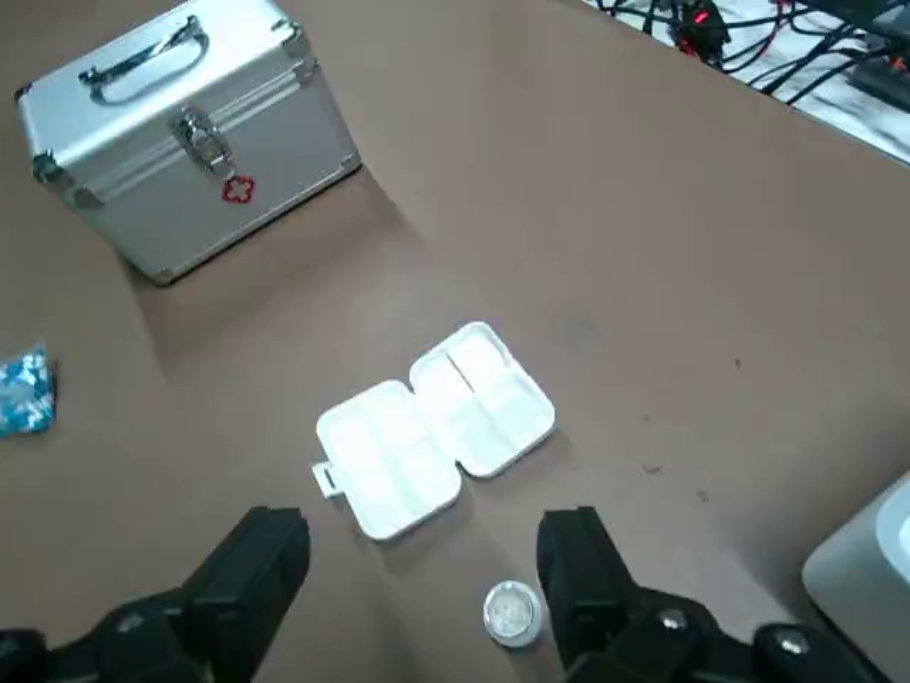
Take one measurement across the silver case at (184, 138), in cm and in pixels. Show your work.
True span ~ 24.1 cm
Endpoints: (64, 201), (318, 68)
Apparent span = sqrt((318 - 64)**2 + (201 - 68)**2) = 287 px
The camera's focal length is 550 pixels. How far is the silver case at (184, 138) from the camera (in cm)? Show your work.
Depth = focal length * true span / apparent span = 550 * 24.1 / 287 = 46.2 cm
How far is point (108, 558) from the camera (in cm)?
41.7
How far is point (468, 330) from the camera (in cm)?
43.1
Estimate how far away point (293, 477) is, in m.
0.421
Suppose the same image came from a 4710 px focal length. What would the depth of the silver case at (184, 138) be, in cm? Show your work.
Depth = focal length * true span / apparent span = 4710 * 24.1 / 287 = 395.5 cm
